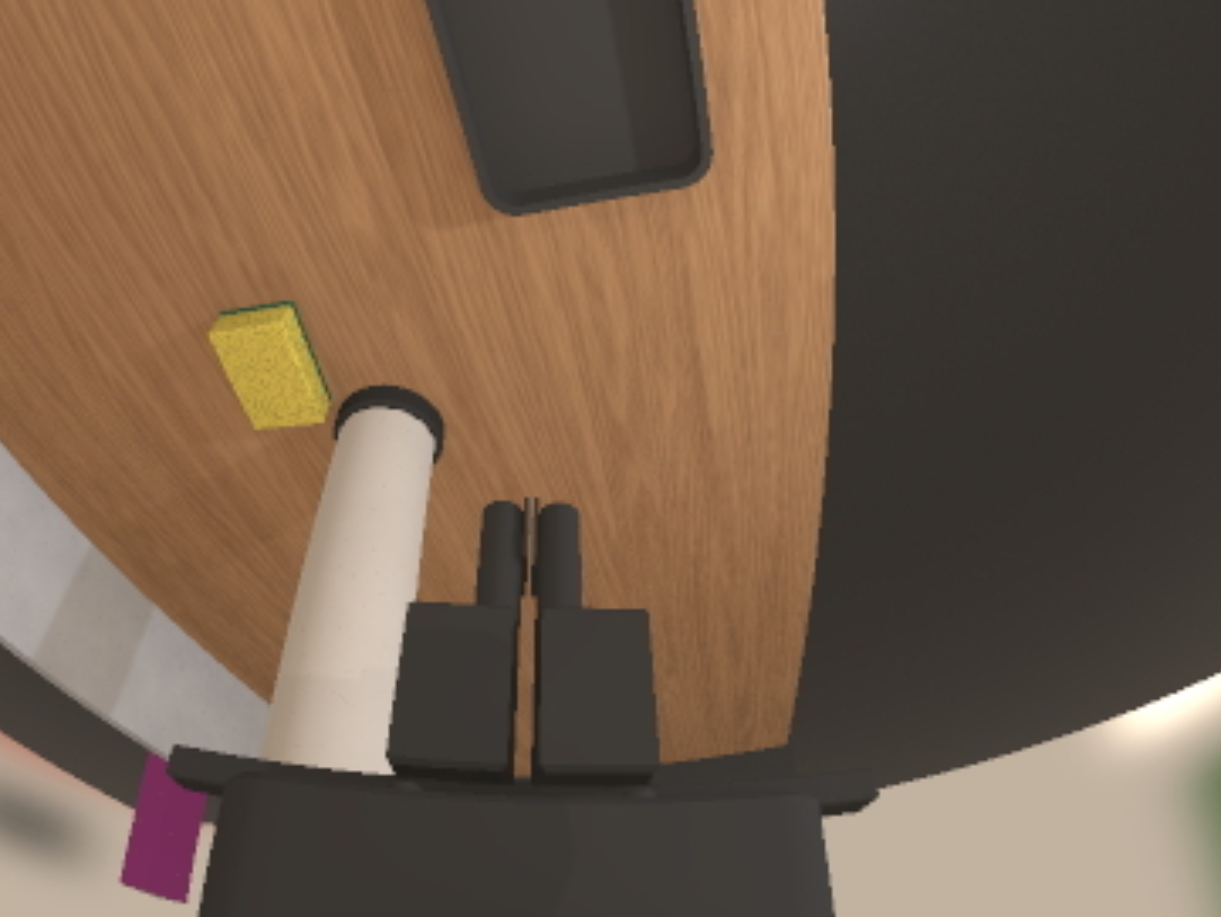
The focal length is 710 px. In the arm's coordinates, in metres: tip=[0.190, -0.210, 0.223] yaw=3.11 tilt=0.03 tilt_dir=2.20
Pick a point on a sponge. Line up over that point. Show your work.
Sponge: at (272, 367)
Spot straight below the gripper: (537, 83)
Gap right in the image ~ -0.187 m
Gap up in the image ~ -0.195 m
Image right, in the arm's axes = (cos(yaw), sin(yaw)) = (cos(3.11), sin(3.11)) = (-1.000, 0.032)
Image up, in the arm's axes = (-sin(yaw), cos(yaw)) = (-0.032, -1.000)
Move = gap right * image right + gap up * image up = -0.187 * (-1.000, 0.032) + (-0.195) * (-0.032, -1.000) = (0.193, 0.189) m
Goal = tip + move = (0.190, -0.210) + (0.193, 0.189) = (0.383, -0.021) m
Distance to move = sqrt(0.193**2 + 0.189**2) = 0.270 m
Lined up before the move (within 0.02 m)? 0.270 >= 0.02, so no
